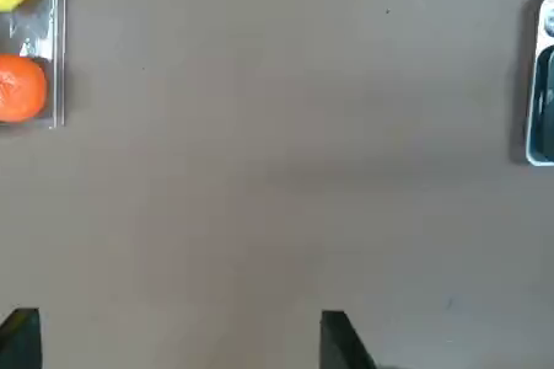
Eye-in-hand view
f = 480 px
Query: Identify whether the orange fruit at (11, 87) is left or right of the gripper in the image.
1: right
2: left
Result: 2
Query: how far is the orange fruit at (11, 87) off the gripper line vertically in the hand cam
1: up 85 millimetres
2: down 85 millimetres
Result: 1
Query: Advance the TCP 500 millimetres along its approach direction: would it remain short of the orange fruit at (11, 87)?
1: Yes
2: No
Result: 2
